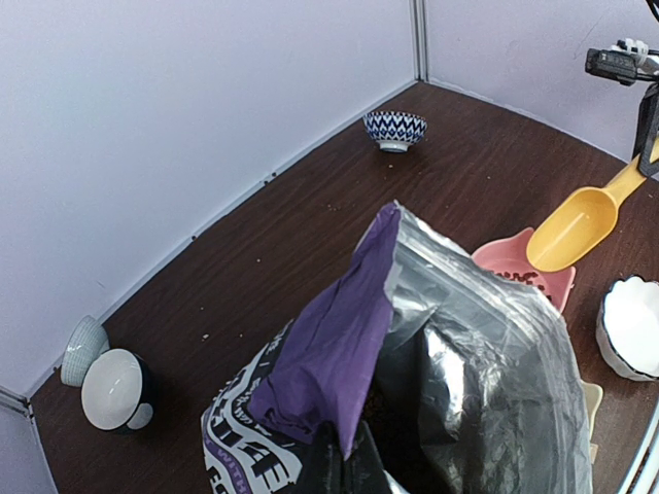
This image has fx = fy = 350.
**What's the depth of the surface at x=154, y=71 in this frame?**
403 mm

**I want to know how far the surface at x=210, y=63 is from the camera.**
457 mm

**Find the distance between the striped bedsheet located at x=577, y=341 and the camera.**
not found

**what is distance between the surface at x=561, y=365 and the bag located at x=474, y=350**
49 mm

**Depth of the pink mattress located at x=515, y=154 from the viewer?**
no pink mattress in this image

